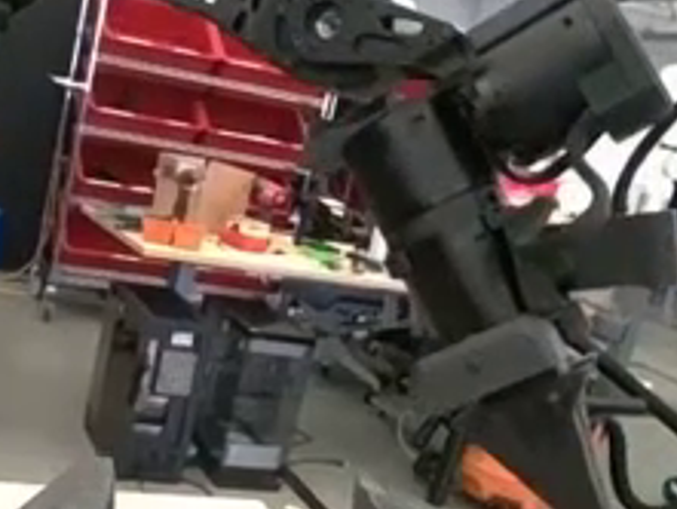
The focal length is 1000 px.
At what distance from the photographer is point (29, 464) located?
269.7 cm

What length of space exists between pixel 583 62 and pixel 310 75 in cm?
11.6

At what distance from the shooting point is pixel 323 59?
1.517 feet

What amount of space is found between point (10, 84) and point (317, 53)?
12.243 ft

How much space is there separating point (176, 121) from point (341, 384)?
126.6 cm

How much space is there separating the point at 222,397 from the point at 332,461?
1.698 feet

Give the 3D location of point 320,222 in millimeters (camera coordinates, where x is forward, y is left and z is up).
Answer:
(3575, 82, 110)

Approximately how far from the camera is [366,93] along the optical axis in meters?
0.47

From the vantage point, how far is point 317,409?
3735 millimetres

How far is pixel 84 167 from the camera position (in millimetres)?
3849

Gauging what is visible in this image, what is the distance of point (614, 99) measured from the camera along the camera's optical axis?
1.432 feet

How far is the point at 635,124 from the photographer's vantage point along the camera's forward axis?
440 mm

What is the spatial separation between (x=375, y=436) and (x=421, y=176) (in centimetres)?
322.6

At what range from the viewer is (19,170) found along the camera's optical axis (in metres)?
4.01

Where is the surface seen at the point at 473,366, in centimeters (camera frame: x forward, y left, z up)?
(40.7, -5.0, -4.5)

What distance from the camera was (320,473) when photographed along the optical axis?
3171mm

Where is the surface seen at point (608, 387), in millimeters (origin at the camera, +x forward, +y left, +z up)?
(3376, -829, -432)

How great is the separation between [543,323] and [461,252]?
5.0 cm
